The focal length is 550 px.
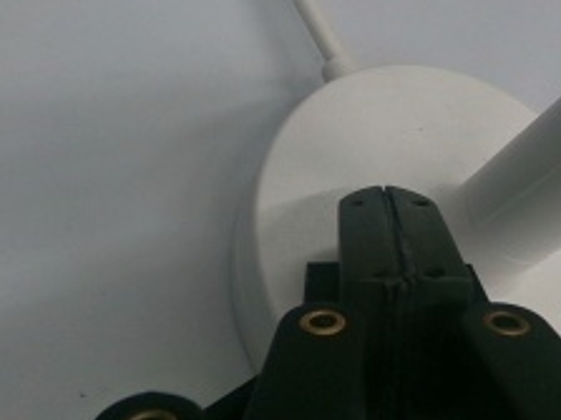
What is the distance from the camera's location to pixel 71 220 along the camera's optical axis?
0.132m

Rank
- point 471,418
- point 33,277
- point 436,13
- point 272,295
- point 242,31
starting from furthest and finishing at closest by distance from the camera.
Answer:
point 436,13
point 242,31
point 33,277
point 272,295
point 471,418

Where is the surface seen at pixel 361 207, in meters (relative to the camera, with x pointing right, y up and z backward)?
(0.015, 0.000, -0.101)

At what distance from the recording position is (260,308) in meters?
0.109

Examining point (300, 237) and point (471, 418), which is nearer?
point (471, 418)

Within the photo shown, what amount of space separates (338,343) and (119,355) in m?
0.071

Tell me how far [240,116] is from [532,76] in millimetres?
115

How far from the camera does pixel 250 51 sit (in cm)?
16.7

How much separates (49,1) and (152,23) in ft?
0.091

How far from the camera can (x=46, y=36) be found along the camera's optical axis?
0.151 meters

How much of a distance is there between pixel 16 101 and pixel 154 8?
0.049 metres

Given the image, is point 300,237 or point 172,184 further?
point 172,184

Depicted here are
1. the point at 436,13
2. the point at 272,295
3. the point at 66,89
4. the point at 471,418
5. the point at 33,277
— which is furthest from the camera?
the point at 436,13

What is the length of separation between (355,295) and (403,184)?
53 mm

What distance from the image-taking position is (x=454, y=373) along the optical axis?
0.238 feet

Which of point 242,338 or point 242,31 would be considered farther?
point 242,31

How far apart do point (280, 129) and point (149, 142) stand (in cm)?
4.1

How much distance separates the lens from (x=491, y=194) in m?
0.087

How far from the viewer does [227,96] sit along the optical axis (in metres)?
0.158

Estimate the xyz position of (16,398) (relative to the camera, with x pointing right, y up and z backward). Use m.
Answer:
(-0.053, -0.038, -0.115)

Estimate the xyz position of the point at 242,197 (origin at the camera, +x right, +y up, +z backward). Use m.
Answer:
(-0.010, 0.003, -0.146)

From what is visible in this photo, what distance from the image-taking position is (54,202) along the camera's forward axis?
0.436ft

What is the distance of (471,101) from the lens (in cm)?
14.0
